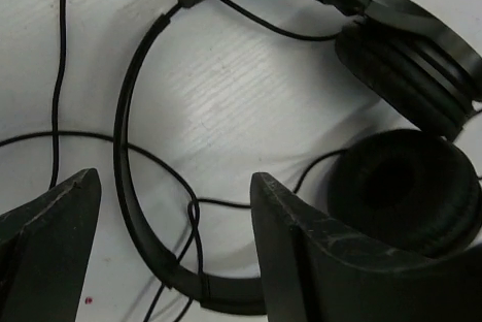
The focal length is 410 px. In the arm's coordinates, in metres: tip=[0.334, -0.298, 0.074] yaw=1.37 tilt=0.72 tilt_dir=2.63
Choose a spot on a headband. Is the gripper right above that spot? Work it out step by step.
Headband: pixel (137, 224)
Where the gripper would land: (149, 146)
Offset right in the image ≈ -0.008 m
Offset up in the image ≈ -0.038 m
Image right, in the arm's axes = (cos(yaw), sin(yaw)) = (cos(1.37), sin(1.37)) = (0.199, 0.980)
Image up, in the arm's axes = (-sin(yaw), cos(yaw)) = (-0.980, 0.199)
Move = offset right × image right + offset up × image up = -0.008 × (0.199, 0.980) + (-0.038) × (-0.980, 0.199) = (0.036, -0.015) m
Goal = tip + move = (0.334, -0.298) + (0.036, -0.015) = (0.370, -0.313) m
Length of the move = √(0.036² + (-0.015)²) = 0.039 m
Lined up (within 0.02 m)? 0.039 ≥ 0.02, so no
